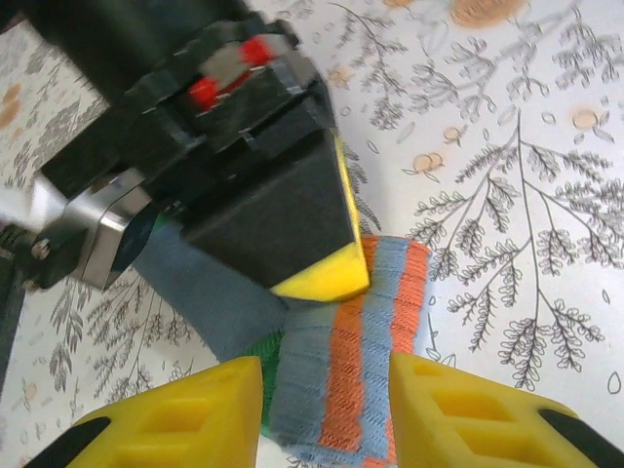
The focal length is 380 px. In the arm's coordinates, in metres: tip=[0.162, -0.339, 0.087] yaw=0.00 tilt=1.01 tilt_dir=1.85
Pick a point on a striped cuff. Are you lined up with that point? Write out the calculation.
Striped cuff: pixel (375, 351)
Where the gripper would land if it went straight down: (366, 388)
Gap right in the image: about 0.003 m
Gap up in the image: about 0.012 m
Image right, in the arm's axes = (cos(yaw), sin(yaw)) = (cos(0.00), sin(0.00)) = (1.000, 0.000)
Image up, in the arm's axes = (-sin(yaw), cos(yaw)) = (0.000, 1.000)
Move = gap right * image right + gap up * image up = 0.003 * (1.000, 0.000) + 0.012 * (0.000, 1.000) = (0.003, 0.012) m
New position = tip + move = (0.162, -0.339) + (0.003, 0.012) = (0.165, -0.327) m
Length of the move = sqrt(0.003^2 + 0.012^2) = 0.012 m
Lined up (within 0.02 m)? 0.012 < 0.02, so yes
